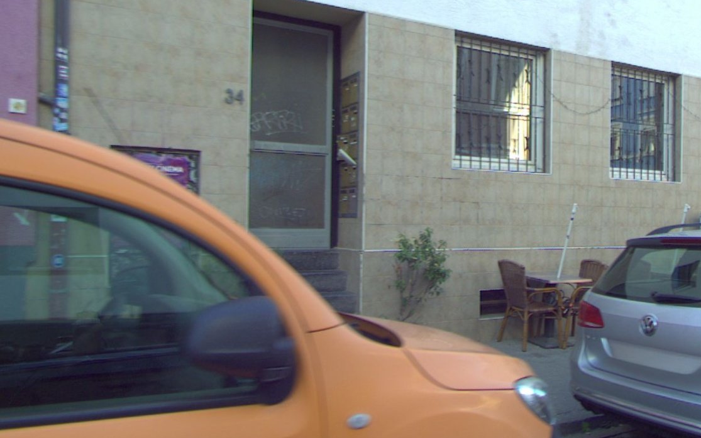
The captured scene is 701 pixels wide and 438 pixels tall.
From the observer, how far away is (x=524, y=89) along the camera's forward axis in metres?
7.45

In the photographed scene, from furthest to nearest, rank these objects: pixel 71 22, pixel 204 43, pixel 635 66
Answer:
pixel 635 66, pixel 204 43, pixel 71 22

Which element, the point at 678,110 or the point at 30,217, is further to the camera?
the point at 678,110

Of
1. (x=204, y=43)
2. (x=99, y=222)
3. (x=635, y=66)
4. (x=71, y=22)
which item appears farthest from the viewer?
(x=635, y=66)

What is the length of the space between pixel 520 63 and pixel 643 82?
8.06 feet

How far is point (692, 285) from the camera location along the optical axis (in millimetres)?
3350

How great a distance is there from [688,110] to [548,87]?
261cm

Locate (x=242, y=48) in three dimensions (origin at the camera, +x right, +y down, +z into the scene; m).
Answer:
(-1.01, -1.58, 6.05)

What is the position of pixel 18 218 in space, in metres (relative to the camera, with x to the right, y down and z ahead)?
(-0.75, 0.00, 1.49)

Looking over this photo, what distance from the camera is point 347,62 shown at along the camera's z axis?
6.62 meters

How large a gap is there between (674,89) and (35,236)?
886 cm

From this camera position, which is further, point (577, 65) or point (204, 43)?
point (577, 65)

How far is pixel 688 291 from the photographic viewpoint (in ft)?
10.6

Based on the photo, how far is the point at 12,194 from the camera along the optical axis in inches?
59.1

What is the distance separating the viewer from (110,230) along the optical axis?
5.17 feet

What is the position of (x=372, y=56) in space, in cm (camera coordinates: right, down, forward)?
(24, -158, 623)

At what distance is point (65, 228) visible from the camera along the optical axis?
4.96ft

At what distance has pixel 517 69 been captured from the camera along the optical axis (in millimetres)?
7366

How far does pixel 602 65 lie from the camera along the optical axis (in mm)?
7632

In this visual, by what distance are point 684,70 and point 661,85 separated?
379 mm

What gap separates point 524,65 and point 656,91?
2318mm

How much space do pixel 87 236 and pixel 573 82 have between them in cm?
699

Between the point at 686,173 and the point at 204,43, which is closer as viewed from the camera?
the point at 204,43
